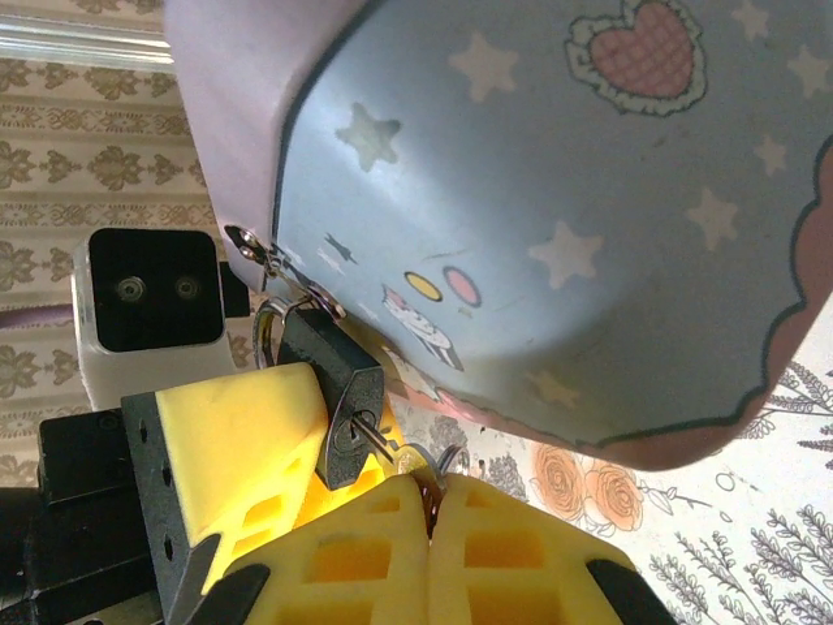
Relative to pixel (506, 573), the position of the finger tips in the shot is higher.
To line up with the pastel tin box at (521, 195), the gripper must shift right.
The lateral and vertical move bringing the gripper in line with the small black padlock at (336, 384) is 1.8 cm to the left and 1.4 cm up.
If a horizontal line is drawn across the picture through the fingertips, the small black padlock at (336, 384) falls above it.
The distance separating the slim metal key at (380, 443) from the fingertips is 2.3 cm.
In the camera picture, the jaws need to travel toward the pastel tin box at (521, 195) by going up.
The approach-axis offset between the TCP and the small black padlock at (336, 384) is 1.9 cm.
